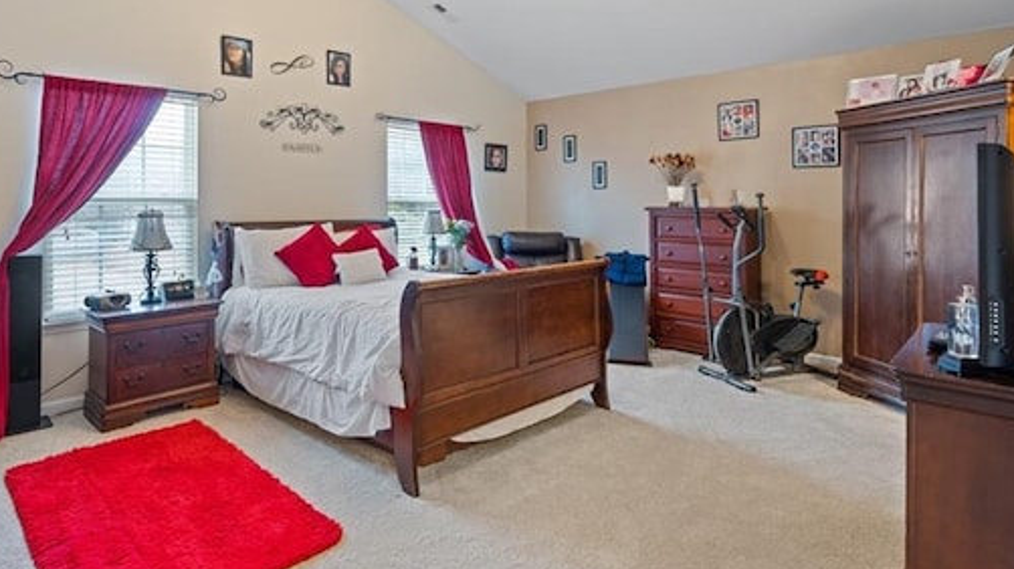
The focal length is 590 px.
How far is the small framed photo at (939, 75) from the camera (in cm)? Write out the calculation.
Edge pixels: (922, 79), (960, 70)
Physical span ≈ 25.1 cm
Span in the image = √((960 - 922)² + (79 - 70)²) = 39 px
Depth = focal length × physical span / span in the image = 590 × 25.1 / 39 = 379.7 cm
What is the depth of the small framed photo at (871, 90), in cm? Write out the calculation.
Edge pixels: (845, 93), (898, 87)
Physical span ≈ 37.5 cm
Span in the image = √((898 - 845)² + (93 - 87)²) = 53 px
Depth = focal length × physical span / span in the image = 590 × 37.5 / 53 = 417.5 cm
